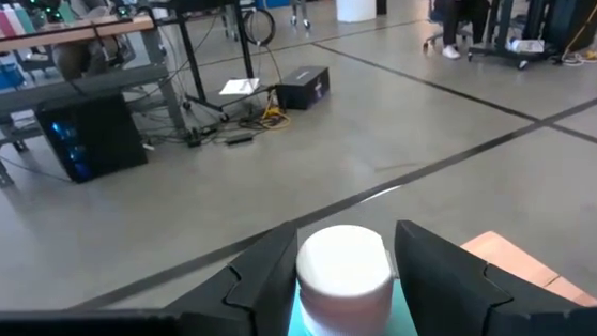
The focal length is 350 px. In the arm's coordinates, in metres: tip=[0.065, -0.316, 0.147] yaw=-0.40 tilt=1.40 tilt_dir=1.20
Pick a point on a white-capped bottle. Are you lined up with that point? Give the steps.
White-capped bottle: at (345, 284)
Spot straight below the gripper: (354, 237)
Error right in the image ~ -0.004 m
Error up in the image ~ -0.021 m
Image right, in the arm's axes = (cos(yaw), sin(yaw)) = (cos(-0.40), sin(-0.40)) = (0.921, -0.389)
Image up, in the arm's axes = (-sin(yaw), cos(yaw)) = (0.389, 0.921)
Move = error right * image right + error up * image up = -0.004 * (0.921, -0.389) + (-0.021) * (0.389, 0.921) = (-0.012, -0.018) m
New position = tip + move = (0.065, -0.316) + (-0.012, -0.018) = (0.053, -0.334) m
Length of the move = sqrt((-0.012)**2 + (-0.018)**2) = 0.022 m
Lined up (within 0.02 m)? 0.022 >= 0.02, so no
